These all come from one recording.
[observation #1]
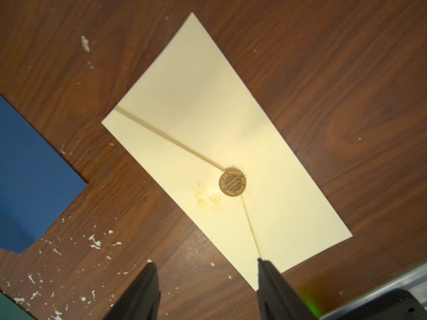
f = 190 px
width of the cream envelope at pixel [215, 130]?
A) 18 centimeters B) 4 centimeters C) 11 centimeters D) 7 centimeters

C)

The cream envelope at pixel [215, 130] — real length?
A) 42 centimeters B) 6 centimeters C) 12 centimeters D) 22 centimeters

D)

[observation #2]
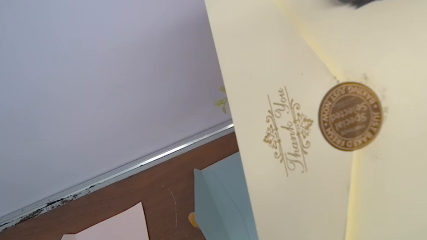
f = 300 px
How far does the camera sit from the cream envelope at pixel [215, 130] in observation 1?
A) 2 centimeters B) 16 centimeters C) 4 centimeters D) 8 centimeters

B)

